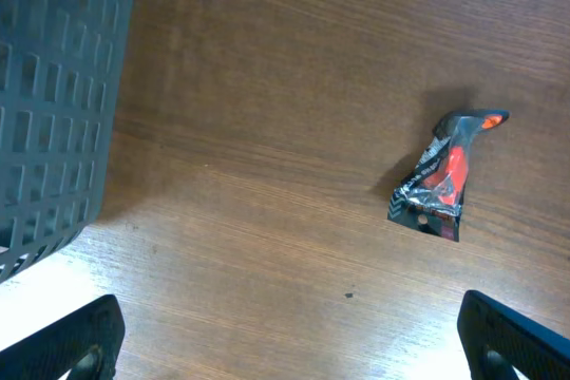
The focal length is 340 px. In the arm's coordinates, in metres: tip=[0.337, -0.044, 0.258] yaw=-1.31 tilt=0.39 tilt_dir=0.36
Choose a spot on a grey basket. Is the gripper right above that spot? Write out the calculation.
Grey basket: at (40, 46)
Where the gripper would land: (303, 206)
Gap right in the picture ~ -0.174 m
Gap up in the picture ~ 0.118 m
Picture right, in the arm's axes = (cos(yaw), sin(yaw)) = (cos(-1.31), sin(-1.31)) = (0.258, -0.966)
Picture up, in the arm's axes = (-sin(yaw), cos(yaw)) = (0.966, 0.258)
Move = gap right * picture right + gap up * picture up = -0.174 * (0.258, -0.966) + 0.118 * (0.966, 0.258) = (0.069, 0.199) m
New position = tip + move = (0.337, -0.044) + (0.069, 0.199) = (0.406, 0.155) m
Distance to move = sqrt(0.069**2 + 0.199**2) = 0.211 m
Lined up (within 0.02 m)? 0.211 >= 0.02, so no
